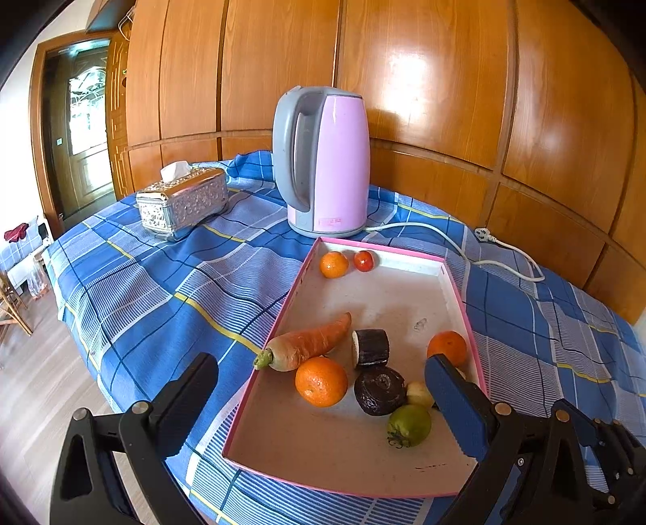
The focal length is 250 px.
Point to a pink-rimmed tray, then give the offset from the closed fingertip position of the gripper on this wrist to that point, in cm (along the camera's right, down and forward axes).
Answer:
(410, 292), offset (11.6, -1.9, 17.2)

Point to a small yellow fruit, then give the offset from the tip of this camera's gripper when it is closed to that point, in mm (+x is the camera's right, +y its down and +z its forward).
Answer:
[419, 394], offset (77, 54, 38)

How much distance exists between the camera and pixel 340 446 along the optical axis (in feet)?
0.504

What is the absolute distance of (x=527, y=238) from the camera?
0.423 m

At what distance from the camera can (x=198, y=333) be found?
226mm

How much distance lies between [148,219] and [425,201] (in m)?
0.586

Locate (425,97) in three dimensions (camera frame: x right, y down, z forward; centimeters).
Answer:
(21.9, -38.1, 37.8)

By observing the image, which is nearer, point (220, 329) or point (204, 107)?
point (220, 329)

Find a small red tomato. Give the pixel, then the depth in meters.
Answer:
(364, 261), 0.321 meters

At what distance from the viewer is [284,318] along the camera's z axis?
23.3cm

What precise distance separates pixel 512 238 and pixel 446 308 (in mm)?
359

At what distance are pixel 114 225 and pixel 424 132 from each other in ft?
2.504

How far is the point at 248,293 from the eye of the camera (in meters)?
0.282

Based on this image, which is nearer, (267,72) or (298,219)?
(298,219)

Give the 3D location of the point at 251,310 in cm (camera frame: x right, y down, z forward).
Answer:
(-7.3, 3.2, 25.7)

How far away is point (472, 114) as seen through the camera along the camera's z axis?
1.153 feet

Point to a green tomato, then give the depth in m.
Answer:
(409, 424), 0.144 m

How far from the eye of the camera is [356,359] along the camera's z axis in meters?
0.199

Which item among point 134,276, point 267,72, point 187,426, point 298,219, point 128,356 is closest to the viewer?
point 187,426

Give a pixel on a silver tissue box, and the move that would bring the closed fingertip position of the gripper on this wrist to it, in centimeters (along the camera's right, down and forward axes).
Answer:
(182,202), offset (-24.6, -17.5, 24.8)

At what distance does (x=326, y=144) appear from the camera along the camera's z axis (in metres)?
0.314

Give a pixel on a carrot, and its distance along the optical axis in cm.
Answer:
(311, 343), 19.3 cm

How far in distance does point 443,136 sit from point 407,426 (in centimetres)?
52.5
